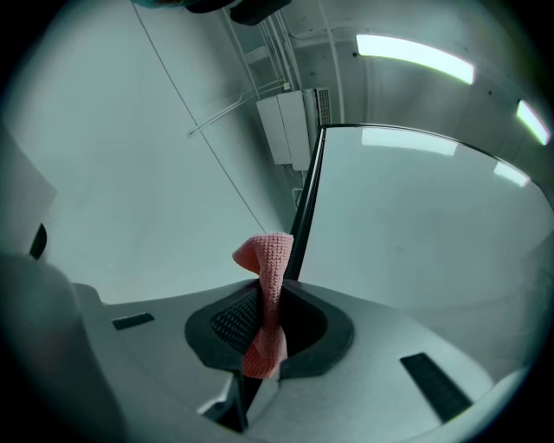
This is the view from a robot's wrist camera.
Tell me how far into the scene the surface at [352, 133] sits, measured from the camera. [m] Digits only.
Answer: 0.247
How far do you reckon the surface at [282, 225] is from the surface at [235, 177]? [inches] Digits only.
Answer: 65.8
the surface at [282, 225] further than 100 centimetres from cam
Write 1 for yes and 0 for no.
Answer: 1
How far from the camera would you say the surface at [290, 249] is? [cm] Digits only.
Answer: 9.7
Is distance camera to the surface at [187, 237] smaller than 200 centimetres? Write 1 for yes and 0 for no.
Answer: 1
